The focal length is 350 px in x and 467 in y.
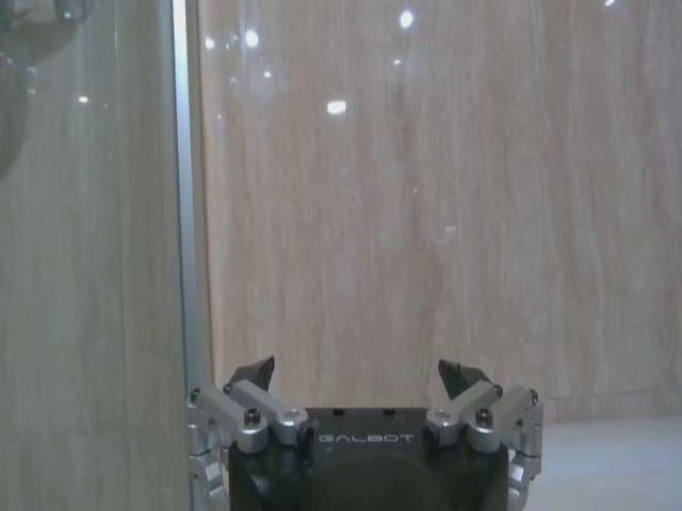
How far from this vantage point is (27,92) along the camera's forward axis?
613 mm

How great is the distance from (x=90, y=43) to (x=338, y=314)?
575mm

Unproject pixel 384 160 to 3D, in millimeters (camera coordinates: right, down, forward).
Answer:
(64, -124, 545)

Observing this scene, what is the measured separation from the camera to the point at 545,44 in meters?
0.57

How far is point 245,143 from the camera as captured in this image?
21.51 inches

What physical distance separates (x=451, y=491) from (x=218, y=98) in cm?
57.0

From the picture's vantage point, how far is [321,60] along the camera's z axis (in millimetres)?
564

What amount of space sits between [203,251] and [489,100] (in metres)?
0.49

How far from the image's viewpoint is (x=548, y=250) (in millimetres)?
567

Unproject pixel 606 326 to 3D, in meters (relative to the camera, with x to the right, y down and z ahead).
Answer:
(0.434, 0.075, 0.562)

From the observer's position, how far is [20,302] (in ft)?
1.94

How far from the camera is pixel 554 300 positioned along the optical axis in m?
0.57

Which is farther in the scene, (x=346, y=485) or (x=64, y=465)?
(x=64, y=465)

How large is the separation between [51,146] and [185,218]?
1.025 ft

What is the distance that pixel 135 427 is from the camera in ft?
1.87

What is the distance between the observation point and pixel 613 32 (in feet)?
1.87

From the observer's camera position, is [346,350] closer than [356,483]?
No

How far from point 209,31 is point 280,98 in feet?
0.49

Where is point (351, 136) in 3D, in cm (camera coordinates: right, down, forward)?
(1.2, -15.3, 54.9)

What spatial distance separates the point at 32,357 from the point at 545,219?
87.9cm
